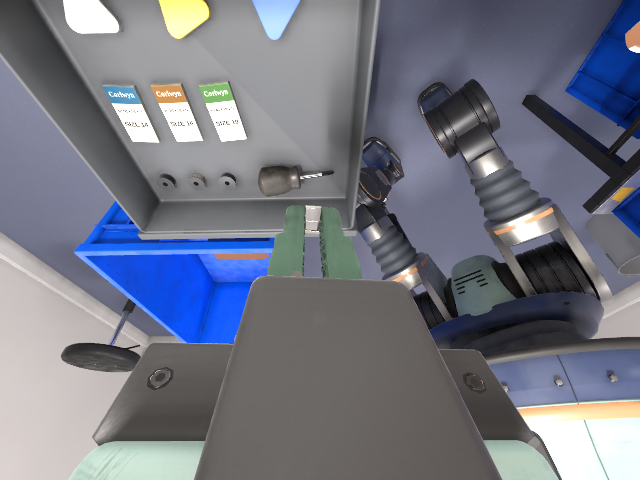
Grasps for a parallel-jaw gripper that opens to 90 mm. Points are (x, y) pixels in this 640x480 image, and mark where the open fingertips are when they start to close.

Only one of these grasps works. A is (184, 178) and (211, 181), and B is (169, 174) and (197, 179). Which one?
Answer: A

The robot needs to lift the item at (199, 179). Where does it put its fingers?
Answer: [[183, 179], [212, 181]]

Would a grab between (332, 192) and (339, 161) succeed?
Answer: No

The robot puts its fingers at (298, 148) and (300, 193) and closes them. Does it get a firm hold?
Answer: Yes

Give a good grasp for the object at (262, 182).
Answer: [[256, 177], [326, 162]]

